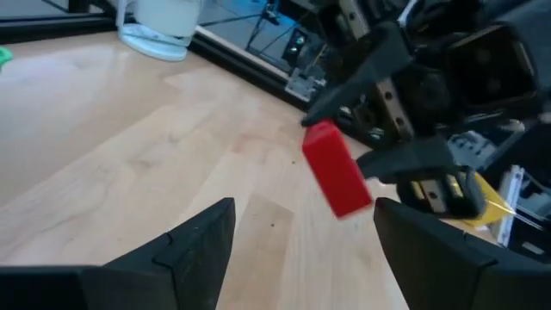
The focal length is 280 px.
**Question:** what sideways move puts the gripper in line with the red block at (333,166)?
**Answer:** Should be 0.4 in to the right.

